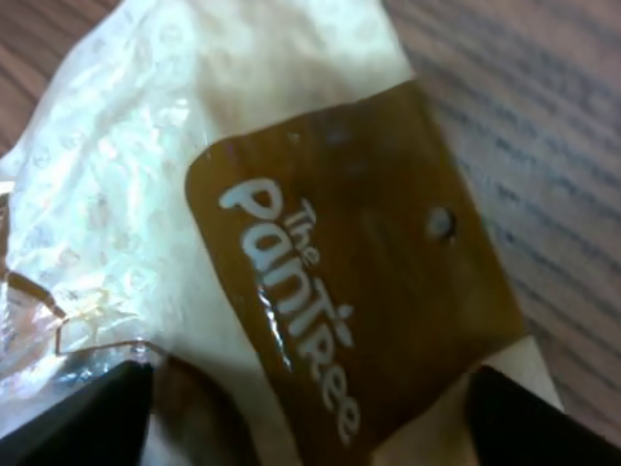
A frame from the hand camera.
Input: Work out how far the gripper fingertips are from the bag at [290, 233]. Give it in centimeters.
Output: ~3.9 centimeters
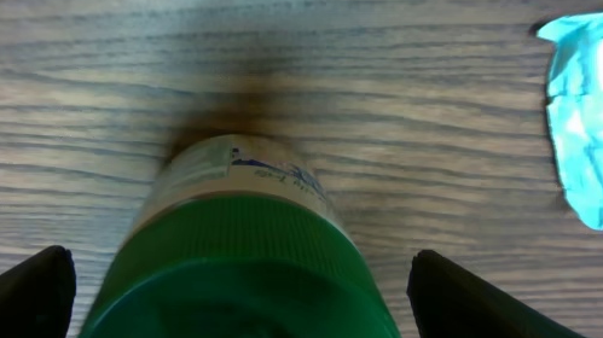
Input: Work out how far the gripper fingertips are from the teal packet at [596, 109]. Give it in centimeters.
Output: ~13.4 centimeters
